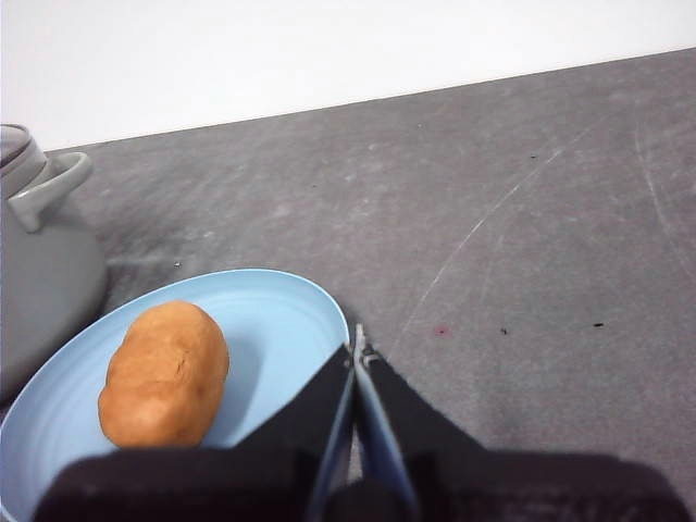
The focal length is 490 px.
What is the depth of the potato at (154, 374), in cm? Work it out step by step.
True size ~ 6.0 cm
Edges: (111, 361), (222, 395)
Size in the image = sqrt((222 - 111)**2 + (395 - 361)**2) = 116 px
Depth = focal length * true size / size in the image = 490 * 6.0 / 116 = 25.3 cm
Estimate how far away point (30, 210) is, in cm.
30.5
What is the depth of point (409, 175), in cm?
51.0
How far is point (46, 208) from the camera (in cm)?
31.4
